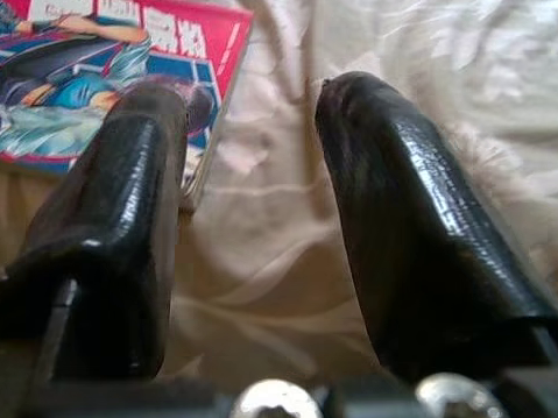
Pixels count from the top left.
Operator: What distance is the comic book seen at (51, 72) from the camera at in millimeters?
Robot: The camera depth at the comic book seen at (51, 72) is 270mm.
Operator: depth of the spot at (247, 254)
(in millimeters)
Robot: The depth of the spot at (247, 254) is 248mm.
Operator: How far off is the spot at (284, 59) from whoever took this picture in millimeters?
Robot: From the viewpoint of this photo, the spot at (284, 59) is 295mm away.
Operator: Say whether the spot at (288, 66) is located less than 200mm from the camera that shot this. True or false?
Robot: false
